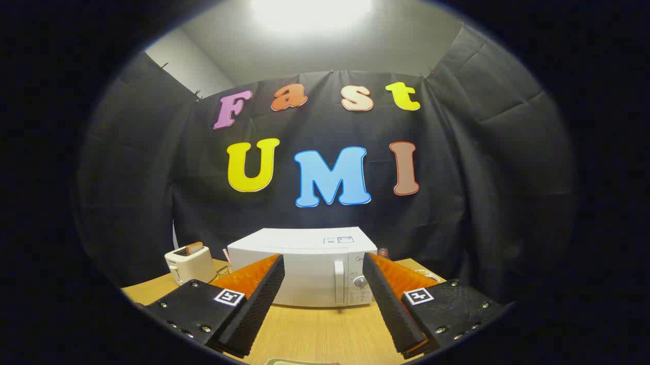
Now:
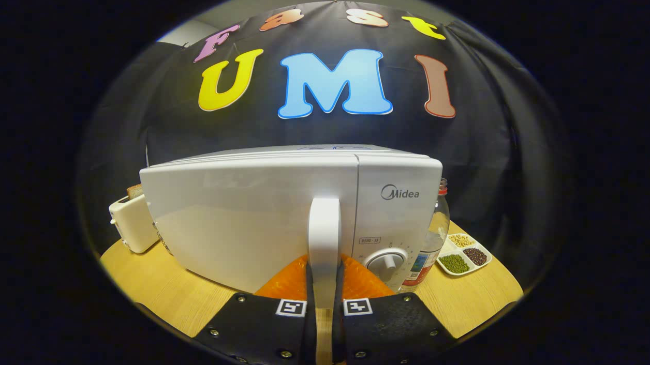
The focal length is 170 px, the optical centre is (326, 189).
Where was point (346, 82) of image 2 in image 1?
[341, 180]
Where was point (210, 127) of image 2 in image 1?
[240, 203]
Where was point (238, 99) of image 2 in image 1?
[265, 187]
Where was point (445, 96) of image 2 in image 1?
[411, 175]
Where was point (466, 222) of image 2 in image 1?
[430, 261]
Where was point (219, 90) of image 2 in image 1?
[247, 174]
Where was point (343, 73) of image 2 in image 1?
[339, 172]
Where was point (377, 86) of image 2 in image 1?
[361, 182]
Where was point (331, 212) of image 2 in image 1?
[343, 268]
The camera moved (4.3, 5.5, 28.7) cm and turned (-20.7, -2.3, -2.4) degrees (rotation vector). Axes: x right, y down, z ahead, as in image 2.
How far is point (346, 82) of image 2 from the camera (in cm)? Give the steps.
In image 1: (341, 180)
Lens distortion: too large to triangulate
Depth ≈ 41.7 cm
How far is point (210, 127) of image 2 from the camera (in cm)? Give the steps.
In image 1: (240, 203)
Lens distortion: too large to triangulate
Depth ≈ 49.2 cm
